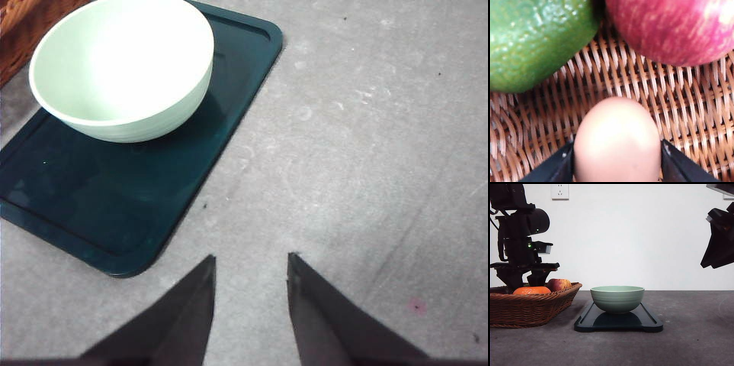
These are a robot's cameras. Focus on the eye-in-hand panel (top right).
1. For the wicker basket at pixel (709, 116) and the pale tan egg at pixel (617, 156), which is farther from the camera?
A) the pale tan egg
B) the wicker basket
B)
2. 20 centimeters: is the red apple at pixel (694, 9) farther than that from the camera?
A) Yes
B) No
B)
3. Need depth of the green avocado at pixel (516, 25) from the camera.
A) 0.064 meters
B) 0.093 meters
B)
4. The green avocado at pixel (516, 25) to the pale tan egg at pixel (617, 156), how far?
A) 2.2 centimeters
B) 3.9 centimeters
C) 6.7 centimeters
C)
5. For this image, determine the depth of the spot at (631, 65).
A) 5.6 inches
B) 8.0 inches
A)
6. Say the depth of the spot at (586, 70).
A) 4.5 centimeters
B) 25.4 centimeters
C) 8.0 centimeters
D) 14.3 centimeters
D)
